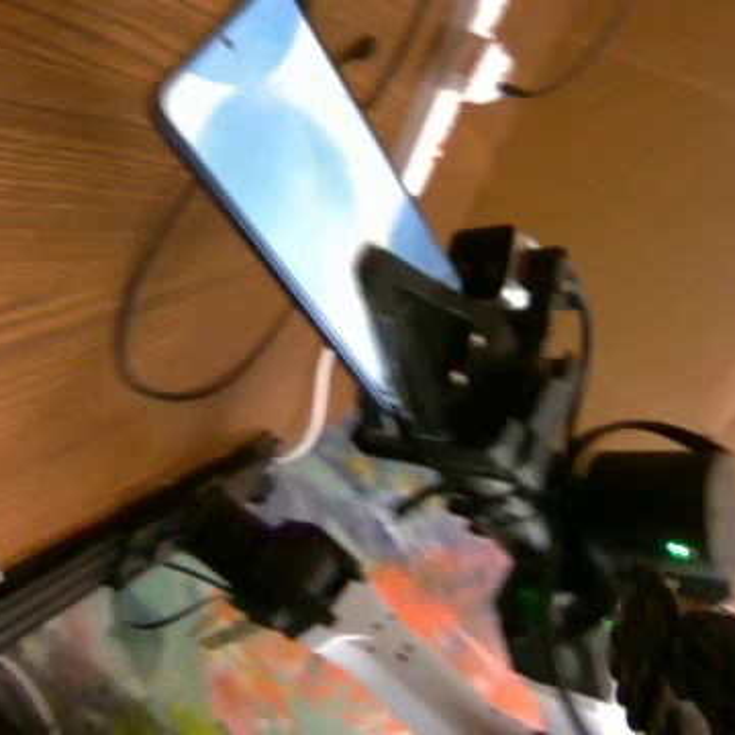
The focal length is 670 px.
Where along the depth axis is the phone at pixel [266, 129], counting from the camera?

22.4 cm

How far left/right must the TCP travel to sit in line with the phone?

left: 1.5 cm

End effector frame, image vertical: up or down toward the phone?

up

